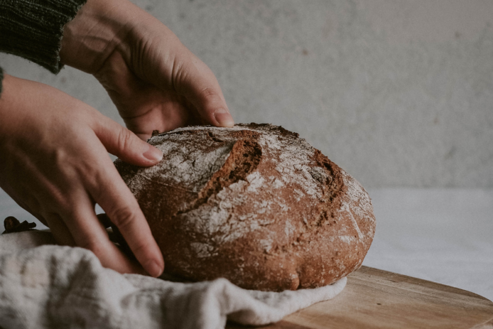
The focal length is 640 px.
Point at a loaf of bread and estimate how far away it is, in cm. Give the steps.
Pixel: (251, 208)
Edges: (120, 173), (371, 238)
Size in pixels = √((371 − 120)² + (238 − 173)²) = 259 px
Real size ≈ 19.0 cm
Depth = focal length × real size ÷ size in pixels = 640 × 19.0 ÷ 259 = 46.9 cm
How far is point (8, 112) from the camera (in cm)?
43.9
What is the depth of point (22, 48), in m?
0.582
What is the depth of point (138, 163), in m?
0.481
